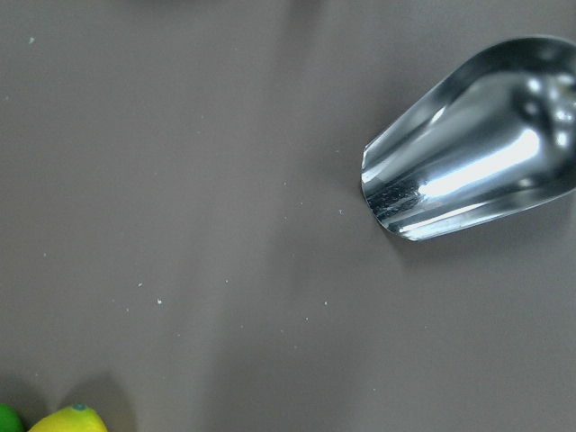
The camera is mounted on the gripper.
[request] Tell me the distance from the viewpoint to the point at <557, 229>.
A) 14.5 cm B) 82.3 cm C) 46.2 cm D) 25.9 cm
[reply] D
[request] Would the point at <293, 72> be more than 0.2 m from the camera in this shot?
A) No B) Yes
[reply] B
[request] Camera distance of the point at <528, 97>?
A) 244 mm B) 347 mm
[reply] A
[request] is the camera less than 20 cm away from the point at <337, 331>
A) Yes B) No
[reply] B
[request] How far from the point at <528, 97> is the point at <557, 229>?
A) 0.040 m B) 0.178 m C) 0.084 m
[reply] C
